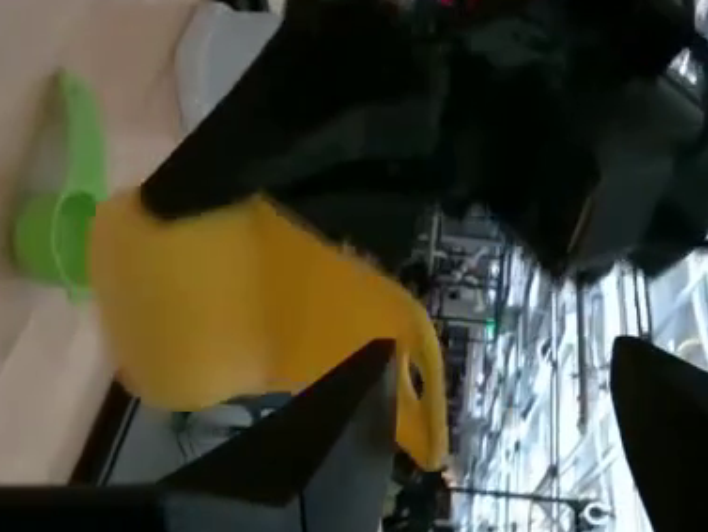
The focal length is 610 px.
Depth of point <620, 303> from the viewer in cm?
about 420.4 centimetres
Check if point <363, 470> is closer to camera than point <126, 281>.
yes
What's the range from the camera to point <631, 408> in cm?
about 9.0 centimetres
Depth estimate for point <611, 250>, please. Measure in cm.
about 18.0 centimetres
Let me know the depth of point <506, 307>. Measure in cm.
about 455.8 centimetres
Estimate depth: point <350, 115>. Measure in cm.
about 16.2 centimetres
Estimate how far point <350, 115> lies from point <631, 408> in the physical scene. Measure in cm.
about 10.5 centimetres
